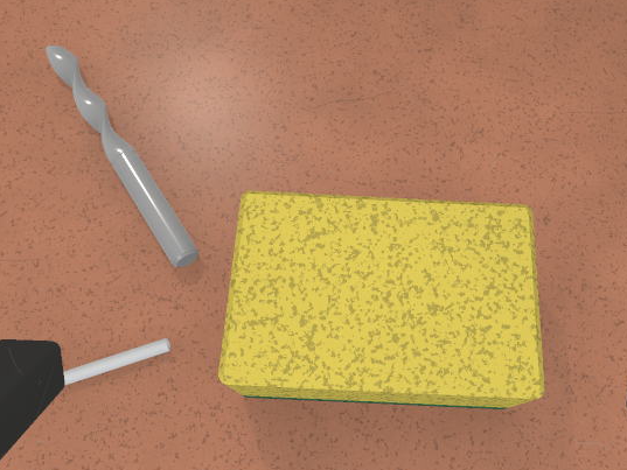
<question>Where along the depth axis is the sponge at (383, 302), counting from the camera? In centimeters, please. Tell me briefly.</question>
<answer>The z-distance from the camera to the sponge at (383, 302) is 16.9 centimeters.</answer>
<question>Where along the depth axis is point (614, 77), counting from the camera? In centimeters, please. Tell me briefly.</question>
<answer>The z-distance from the camera to point (614, 77) is 24.0 centimeters.</answer>
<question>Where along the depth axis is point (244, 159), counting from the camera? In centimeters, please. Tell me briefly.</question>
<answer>The z-distance from the camera to point (244, 159) is 23.3 centimeters.</answer>
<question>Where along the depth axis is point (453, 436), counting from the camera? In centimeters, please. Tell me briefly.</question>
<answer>The z-distance from the camera to point (453, 436) is 19.2 centimeters.</answer>
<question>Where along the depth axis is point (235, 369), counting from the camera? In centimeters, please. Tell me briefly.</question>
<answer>The z-distance from the camera to point (235, 369) is 16.5 centimeters.</answer>
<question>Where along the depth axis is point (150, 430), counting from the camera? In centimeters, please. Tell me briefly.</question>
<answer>The z-distance from the camera to point (150, 430) is 19.9 centimeters.</answer>
